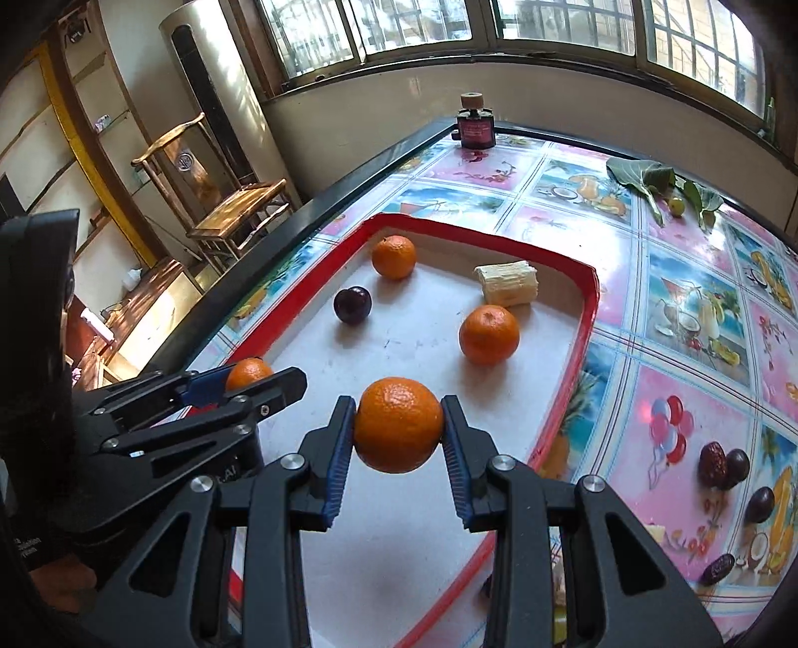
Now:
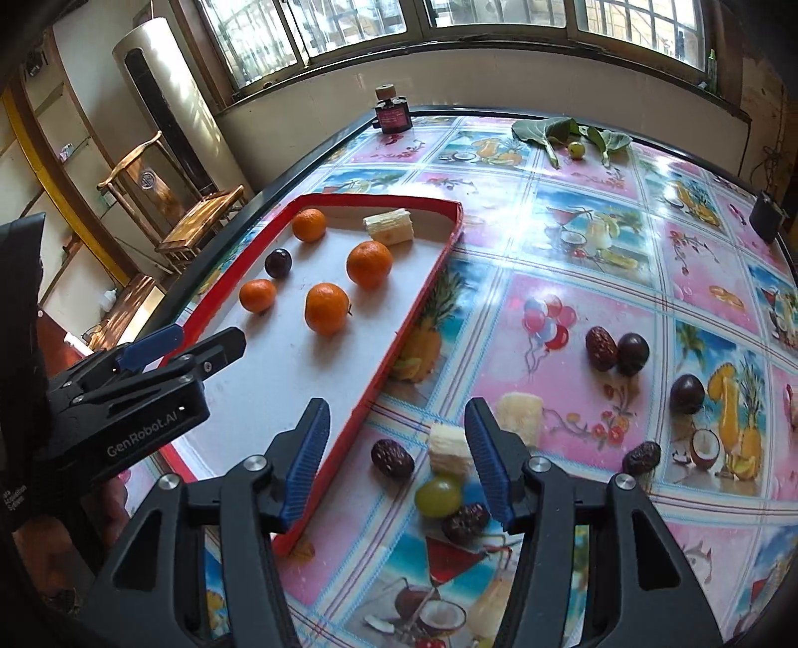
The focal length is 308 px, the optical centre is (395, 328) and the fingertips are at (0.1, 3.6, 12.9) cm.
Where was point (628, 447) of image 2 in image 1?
[710, 559]
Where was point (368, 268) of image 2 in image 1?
[493, 345]
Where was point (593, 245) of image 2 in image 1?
[705, 333]
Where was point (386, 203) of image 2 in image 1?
[497, 246]
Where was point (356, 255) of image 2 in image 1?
[479, 325]
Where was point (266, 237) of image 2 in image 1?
[333, 262]
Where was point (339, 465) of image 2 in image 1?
[461, 588]
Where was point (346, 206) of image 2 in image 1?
[440, 237]
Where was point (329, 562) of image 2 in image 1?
out of view
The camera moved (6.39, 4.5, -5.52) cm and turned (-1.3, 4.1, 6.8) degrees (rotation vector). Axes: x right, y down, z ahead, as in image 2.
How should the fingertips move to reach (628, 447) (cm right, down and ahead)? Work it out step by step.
Match in image 1: (710, 559)
Lens distortion: too large to triangulate
Depth ≈ 13.5 cm
Right of the camera ≈ 14.1 cm
Down from the camera ≈ 7.2 cm
From the fingertips = (right, down, depth) - fingertips = (14.1, 7.2, 13.5) - (0.1, 3.6, 12.9) = (14.0, 3.6, 0.6) cm
If I closed now, would that point be between the fingertips? no
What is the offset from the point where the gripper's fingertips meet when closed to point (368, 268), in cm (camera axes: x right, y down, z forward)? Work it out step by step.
Match in image 1: (493, 345)
Lens distortion: small
Corrected for the turn = (493, 345) rotated by (1.3, -4.1, -6.8) degrees = (470, 328)
Parallax in x = 470 - 368 = 102 px
Pixels from centre = 470 - 395 = 75 px
Depth = (focal length × move right - pixels from centre × move ahead) / parallax = (308 × 6.39 - 75 × (-5.52)) / 102 = (1968.12 - (-414)) / 102 = 2382.12 / 102 = 23.4 cm
Right of the camera = (x - centre x) × depth / focal length = (368 - 395) × 23.4 / 308 = -2.1 cm
Down from the camera = (y - centre y) × depth / focal length = (268 - 328) × 23.4 / 308 = -4.6 cm
From the fingertips = (right, down, depth) - fingertips = (-2.1, -4.6, 23.4) - (0.1, 3.6, 12.9) = (-2.2, -8.2, 10.5) cm
If I closed now, would that point be between the fingertips? no
